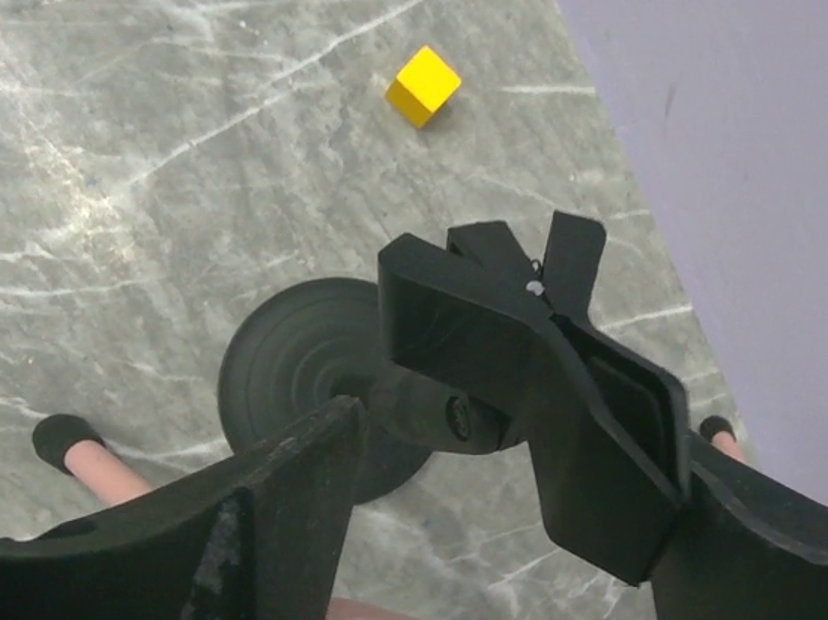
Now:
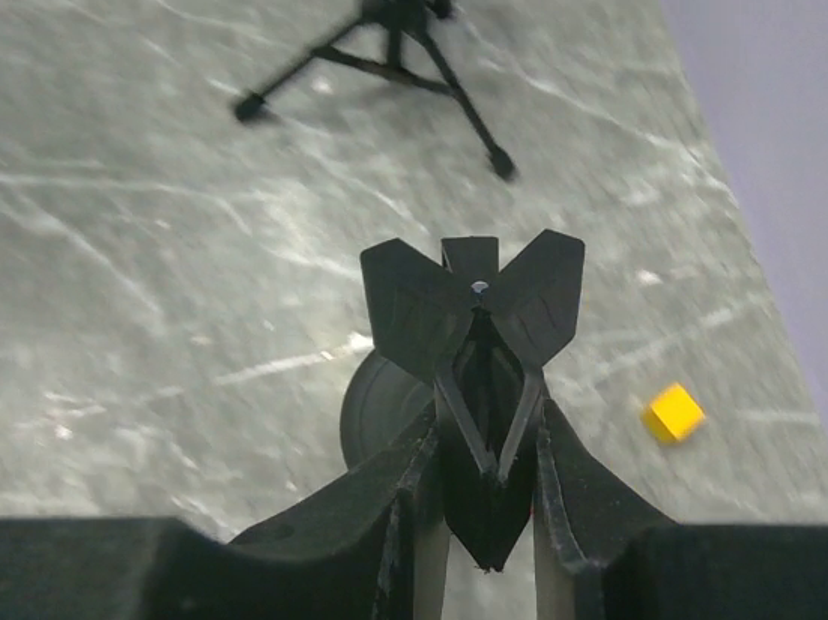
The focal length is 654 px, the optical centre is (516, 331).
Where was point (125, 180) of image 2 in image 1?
out of view
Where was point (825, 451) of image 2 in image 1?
[604, 123]
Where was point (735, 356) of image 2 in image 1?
[494, 20]
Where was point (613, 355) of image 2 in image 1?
[343, 25]
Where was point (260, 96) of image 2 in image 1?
out of view
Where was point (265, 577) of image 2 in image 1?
on the gripper
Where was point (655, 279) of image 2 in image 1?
out of view
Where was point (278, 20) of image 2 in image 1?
out of view
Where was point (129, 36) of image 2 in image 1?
out of view
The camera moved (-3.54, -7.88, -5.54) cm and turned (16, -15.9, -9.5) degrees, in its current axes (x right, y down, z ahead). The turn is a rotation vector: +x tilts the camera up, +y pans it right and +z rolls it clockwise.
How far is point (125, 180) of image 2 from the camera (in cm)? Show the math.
Match in image 1: out of view, so can't triangulate
Depth by eye: about 38.7 cm
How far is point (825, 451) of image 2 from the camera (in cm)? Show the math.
Match in image 1: (604, 123)
Lens distortion: small
Without the rotation = (604, 123) rotated by (-16, 15.9, 9.5) degrees = (813, 337)
Parallax in y = 337 - 451 = -114 px
Pixels from centre = 337 - 331 = 6 px
Depth = (focal length * move down - pixels from centre * move ahead) / parallax = (654 * (-7.88) - 6 * (-5.54)) / (-114) = (-5153.52 - (-33.24)) / (-114) = -5120.28 / (-114) = 44.9 cm
